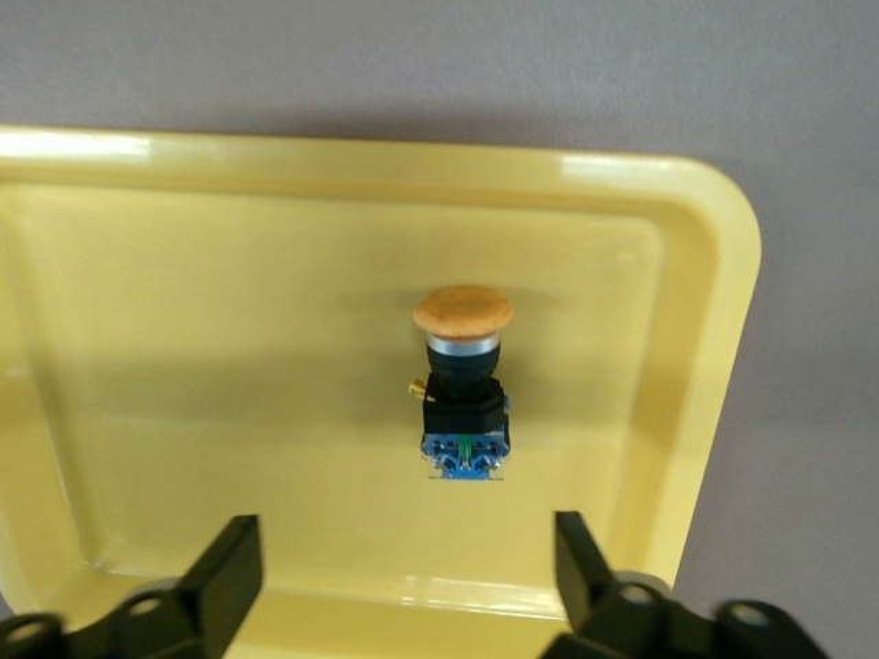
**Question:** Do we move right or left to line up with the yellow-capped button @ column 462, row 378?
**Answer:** Right, that's it.

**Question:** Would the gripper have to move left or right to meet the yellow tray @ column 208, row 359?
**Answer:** The yellow tray @ column 208, row 359? left.

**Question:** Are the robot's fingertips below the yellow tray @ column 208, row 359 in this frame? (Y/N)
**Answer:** Y.

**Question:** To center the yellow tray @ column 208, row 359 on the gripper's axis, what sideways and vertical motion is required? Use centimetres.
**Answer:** Go 9.7cm to the left and 3.7cm up.

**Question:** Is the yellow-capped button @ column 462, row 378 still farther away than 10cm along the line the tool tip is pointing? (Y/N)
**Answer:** N

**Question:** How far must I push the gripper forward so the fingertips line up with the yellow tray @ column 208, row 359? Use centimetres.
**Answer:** About 8.7cm.

